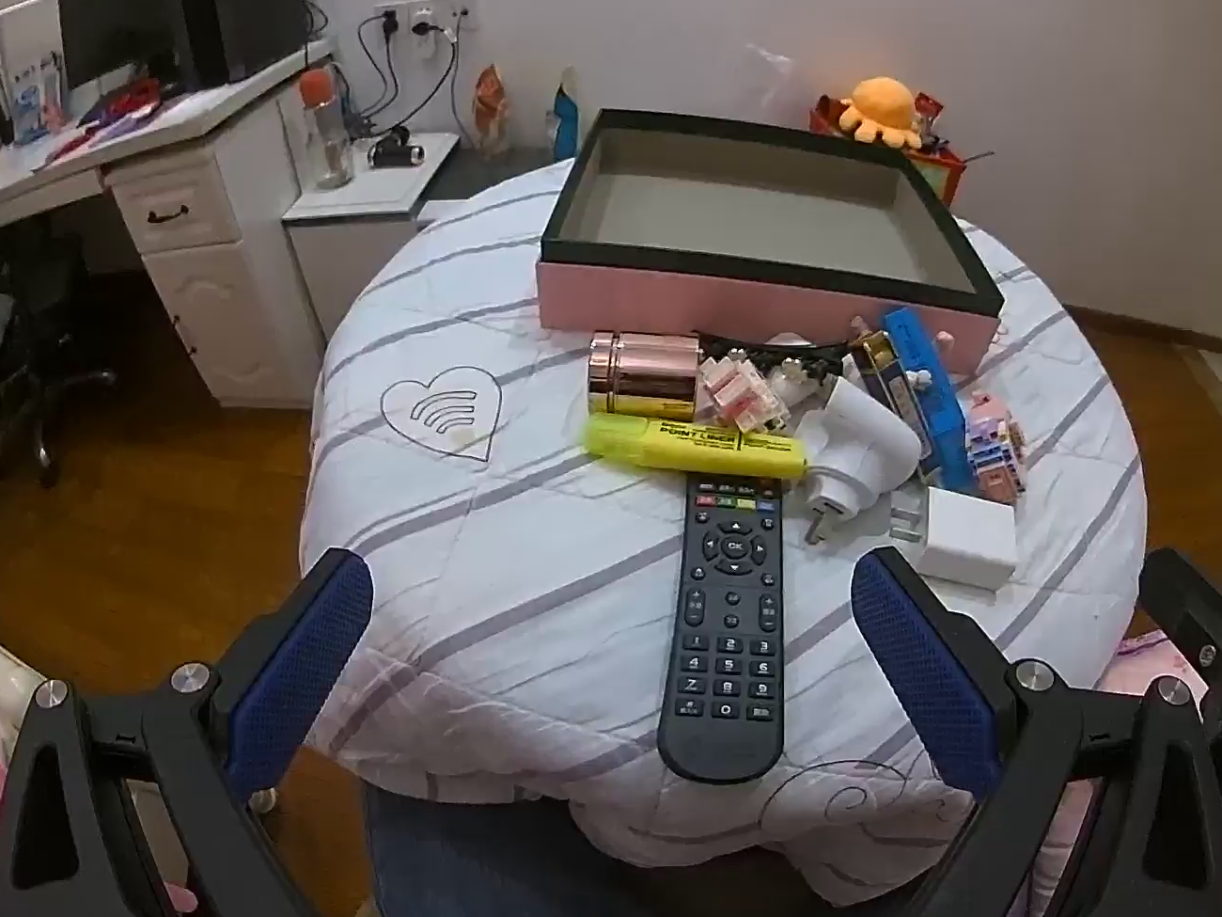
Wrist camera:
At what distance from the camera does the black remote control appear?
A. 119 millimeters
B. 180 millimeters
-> B.
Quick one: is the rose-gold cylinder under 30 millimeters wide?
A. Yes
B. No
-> B.
